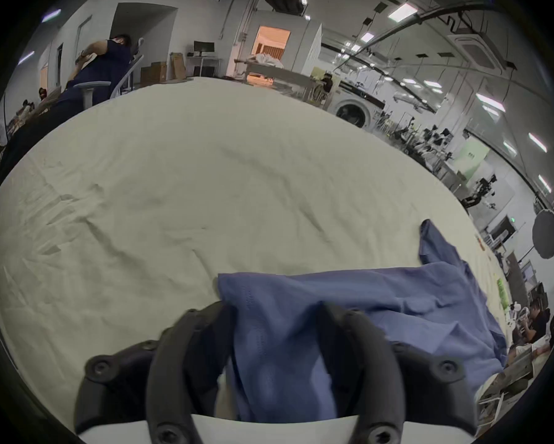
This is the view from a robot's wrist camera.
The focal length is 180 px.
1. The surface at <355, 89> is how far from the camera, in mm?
It's roughly 1426 mm from the lens.
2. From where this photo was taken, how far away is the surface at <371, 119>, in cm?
Somewhere near 163.0 cm.
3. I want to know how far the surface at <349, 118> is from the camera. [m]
The surface at <349, 118> sits about 1.747 m away.
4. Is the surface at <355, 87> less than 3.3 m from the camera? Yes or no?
Yes
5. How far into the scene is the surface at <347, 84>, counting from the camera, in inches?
The surface at <347, 84> sits about 55.7 in away.
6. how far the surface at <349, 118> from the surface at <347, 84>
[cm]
Roughly 43.4 cm.
